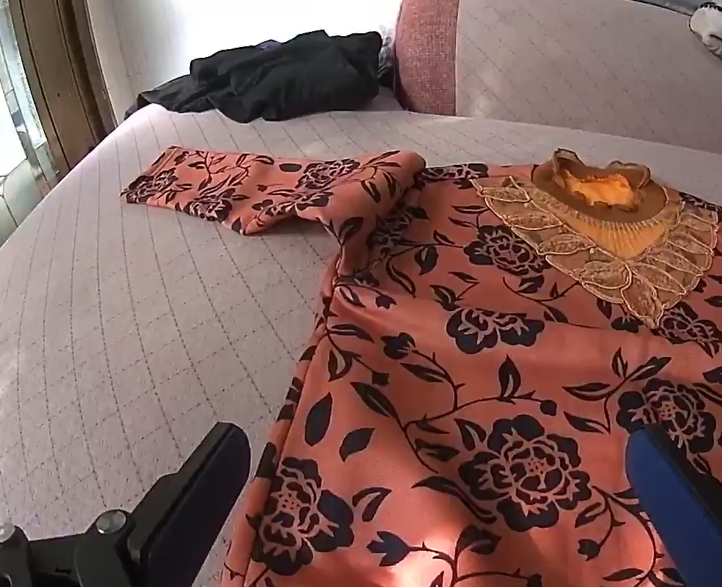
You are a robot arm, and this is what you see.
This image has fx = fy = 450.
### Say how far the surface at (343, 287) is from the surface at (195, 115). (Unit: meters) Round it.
The actual distance between the surface at (343, 287) and the surface at (195, 115) is close to 0.50 m.

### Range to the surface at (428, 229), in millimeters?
From the lens, the surface at (428, 229) is about 393 mm away.

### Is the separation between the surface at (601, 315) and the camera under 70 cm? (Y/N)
Y

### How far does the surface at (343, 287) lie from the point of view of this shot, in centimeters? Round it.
The surface at (343, 287) has a depth from the camera of 32 cm.

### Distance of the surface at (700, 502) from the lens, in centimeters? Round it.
From where the picture was taken, the surface at (700, 502) is about 6 cm away.

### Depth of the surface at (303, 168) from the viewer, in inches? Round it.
The z-distance from the camera to the surface at (303, 168) is 19 in.

